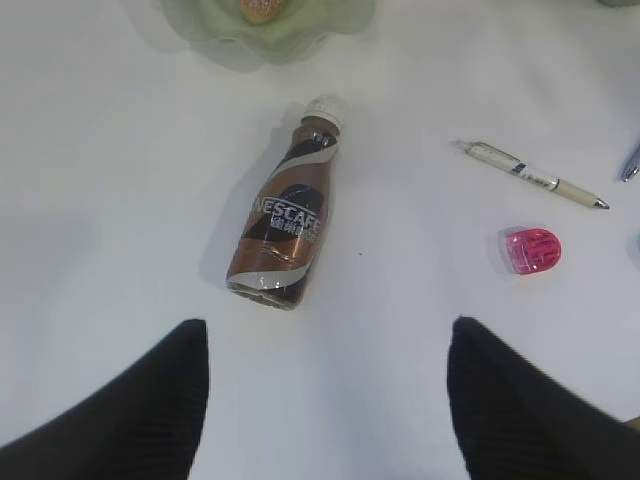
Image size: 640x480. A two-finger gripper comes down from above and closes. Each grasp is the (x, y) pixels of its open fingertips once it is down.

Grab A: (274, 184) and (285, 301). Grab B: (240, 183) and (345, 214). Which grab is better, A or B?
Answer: B

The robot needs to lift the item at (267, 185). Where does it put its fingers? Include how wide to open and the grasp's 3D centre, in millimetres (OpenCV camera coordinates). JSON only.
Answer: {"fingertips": [[248, 181], [340, 213]], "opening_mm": 76, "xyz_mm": [-20, -20, 383]}

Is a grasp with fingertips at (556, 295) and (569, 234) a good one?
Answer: No

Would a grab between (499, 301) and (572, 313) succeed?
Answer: No

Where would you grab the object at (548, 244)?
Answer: [[498, 255], [562, 250]]

